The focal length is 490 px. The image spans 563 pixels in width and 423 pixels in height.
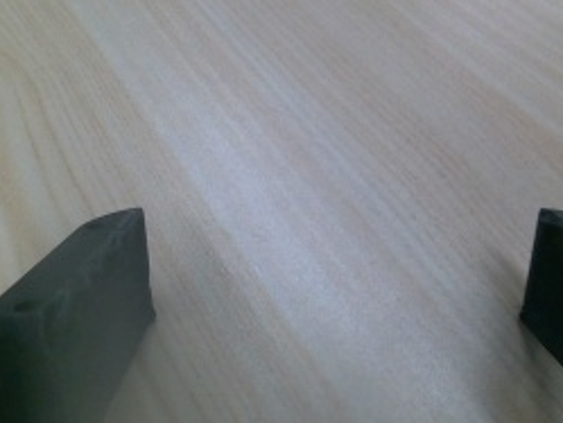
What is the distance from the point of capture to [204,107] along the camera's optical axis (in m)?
0.130

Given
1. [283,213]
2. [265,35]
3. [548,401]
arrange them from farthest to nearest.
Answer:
[265,35], [283,213], [548,401]

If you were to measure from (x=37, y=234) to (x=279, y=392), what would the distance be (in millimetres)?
65

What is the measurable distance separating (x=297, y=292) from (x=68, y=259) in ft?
0.161

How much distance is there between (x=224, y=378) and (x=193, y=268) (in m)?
0.025

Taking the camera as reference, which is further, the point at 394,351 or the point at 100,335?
the point at 394,351

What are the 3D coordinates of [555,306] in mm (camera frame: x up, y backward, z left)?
(-15, -77, -44)

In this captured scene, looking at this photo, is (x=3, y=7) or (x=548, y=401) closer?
(x=548, y=401)

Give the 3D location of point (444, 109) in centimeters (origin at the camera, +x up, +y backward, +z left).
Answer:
(2.7, -12.9, -4.3)

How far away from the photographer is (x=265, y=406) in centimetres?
9.5

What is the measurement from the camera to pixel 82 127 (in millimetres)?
127

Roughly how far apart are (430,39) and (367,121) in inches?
1.44

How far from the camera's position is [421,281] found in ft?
0.350

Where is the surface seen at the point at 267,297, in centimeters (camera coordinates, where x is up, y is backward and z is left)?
(-1.8, -10.5, 0.3)

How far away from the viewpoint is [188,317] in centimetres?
10.3

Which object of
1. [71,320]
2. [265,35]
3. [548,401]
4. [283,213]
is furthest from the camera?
[265,35]

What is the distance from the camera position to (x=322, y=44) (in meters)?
0.141

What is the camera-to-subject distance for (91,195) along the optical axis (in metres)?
0.118

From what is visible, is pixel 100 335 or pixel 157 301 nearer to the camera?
pixel 100 335

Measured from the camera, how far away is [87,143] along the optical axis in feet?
0.410

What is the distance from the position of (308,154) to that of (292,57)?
3.3 centimetres

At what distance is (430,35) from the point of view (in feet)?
0.468

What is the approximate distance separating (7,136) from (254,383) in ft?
0.290
